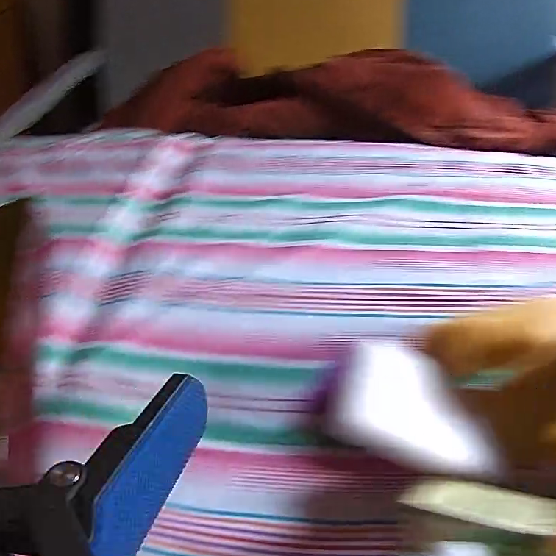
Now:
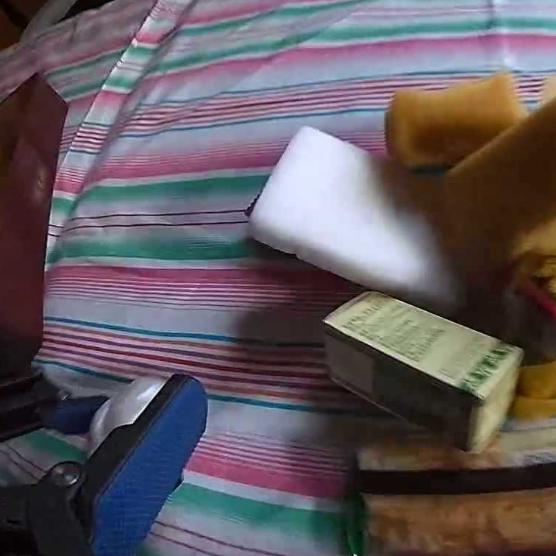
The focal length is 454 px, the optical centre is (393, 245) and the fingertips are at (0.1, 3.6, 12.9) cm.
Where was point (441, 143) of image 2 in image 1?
[497, 359]
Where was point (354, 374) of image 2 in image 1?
[445, 541]
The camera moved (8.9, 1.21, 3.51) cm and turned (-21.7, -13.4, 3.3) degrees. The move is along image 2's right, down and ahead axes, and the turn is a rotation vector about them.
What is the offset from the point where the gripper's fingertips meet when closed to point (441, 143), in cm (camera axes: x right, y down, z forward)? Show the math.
In image 1: (497, 359)
Lens distortion: small
With the camera's turn undone = (497, 359) rotated by (21.7, 13.4, -3.3) degrees = (617, 176)
Disparity in x = 617 - 441 = 176 px
Pixels from centre = 617 - 393 = 224 px
Depth = (focal length × move right - pixels from centre × move ahead) / disparity = (454 × 8.9 - 224 × 3.51) / 176 = (4040.6 - 786.24) / 176 = 3254.36 / 176 = 18.5 cm
Right of the camera = (x - centre x) × depth / focal length = (441 - 393) × 18.5 / 454 = 2.0 cm
Down from the camera = (y - centre y) × depth / focal length = (143 - 245) × 18.5 / 454 = -4.2 cm
From the fingertips = (right, down, depth) - fingertips = (2.0, -4.2, 18.5) - (0.1, 3.6, 12.9) = (1.9, -7.8, 5.6) cm
Would the fingertips close on that exact spot? no
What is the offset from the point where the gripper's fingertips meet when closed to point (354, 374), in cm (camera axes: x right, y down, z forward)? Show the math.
In image 1: (445, 541)
Lens distortion: noticeable, but triangulation still works here
With the camera's turn undone = (445, 541) rotated by (21.7, 13.4, -3.3) degrees = (553, 339)
Disparity in x = 553 - 354 = 199 px
Pixels from centre = 553 - 393 = 160 px
Depth = (focal length × move right - pixels from centre × move ahead) / disparity = (454 × 8.9 - 160 × 3.51) / 199 = (4040.6 - 561.6) / 199 = 3479 / 199 = 17.5 cm
Right of the camera ≈ -1.6 cm
Down from the camera ≈ 5.1 cm
From the fingertips = (right, down, depth) - fingertips = (-1.6, 5.1, 17.5) - (0.1, 3.6, 12.9) = (-1.7, 1.5, 4.6) cm
Would the fingertips close on that exact spot? no
